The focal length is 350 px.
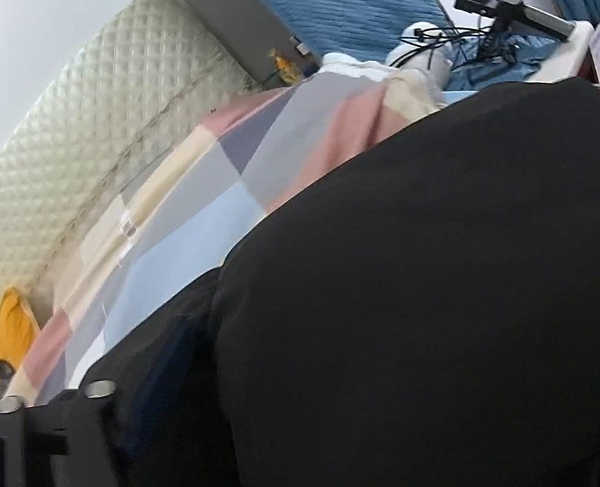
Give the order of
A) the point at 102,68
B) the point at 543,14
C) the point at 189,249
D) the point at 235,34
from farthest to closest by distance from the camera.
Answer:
the point at 235,34, the point at 102,68, the point at 543,14, the point at 189,249

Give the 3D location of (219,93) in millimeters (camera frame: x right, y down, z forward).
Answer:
(-233, -434, 918)

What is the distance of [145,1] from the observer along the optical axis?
2.470 feet

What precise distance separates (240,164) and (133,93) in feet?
2.111

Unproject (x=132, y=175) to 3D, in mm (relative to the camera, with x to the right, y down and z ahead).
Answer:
(-476, -189, 888)

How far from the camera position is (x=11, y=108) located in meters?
0.753

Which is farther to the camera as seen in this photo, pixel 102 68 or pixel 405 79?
pixel 102 68

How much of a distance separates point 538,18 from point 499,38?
0.089 metres

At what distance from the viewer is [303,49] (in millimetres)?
943

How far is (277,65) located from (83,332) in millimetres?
813

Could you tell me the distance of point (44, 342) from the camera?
0.538 metres

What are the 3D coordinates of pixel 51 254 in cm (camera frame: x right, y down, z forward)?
(-75.3, 4.4, 85.5)

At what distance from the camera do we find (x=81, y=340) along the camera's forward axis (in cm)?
42.4

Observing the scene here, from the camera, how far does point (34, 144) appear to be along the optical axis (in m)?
0.761

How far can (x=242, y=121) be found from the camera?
53.7 cm

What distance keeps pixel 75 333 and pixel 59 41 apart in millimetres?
916

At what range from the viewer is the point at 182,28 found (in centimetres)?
82.0

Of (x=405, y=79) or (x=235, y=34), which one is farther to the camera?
(x=235, y=34)

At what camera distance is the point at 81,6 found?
74.1 cm

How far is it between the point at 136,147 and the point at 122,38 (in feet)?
1.102

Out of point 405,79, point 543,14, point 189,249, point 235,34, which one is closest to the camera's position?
point 405,79

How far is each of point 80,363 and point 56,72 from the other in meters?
0.931

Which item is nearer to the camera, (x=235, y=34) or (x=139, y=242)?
(x=139, y=242)
